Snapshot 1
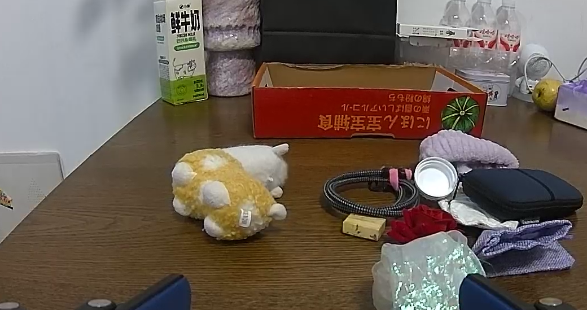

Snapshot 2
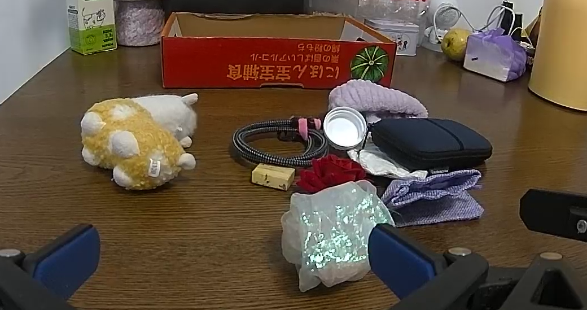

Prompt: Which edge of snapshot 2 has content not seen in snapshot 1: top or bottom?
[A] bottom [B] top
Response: A

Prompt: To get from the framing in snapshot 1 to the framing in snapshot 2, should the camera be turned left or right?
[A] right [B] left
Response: A

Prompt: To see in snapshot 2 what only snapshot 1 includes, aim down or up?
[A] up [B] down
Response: A

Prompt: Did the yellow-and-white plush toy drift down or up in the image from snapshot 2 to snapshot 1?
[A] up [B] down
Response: B

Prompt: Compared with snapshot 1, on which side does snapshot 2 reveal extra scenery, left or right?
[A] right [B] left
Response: A

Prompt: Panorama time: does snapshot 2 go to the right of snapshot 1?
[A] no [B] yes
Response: B

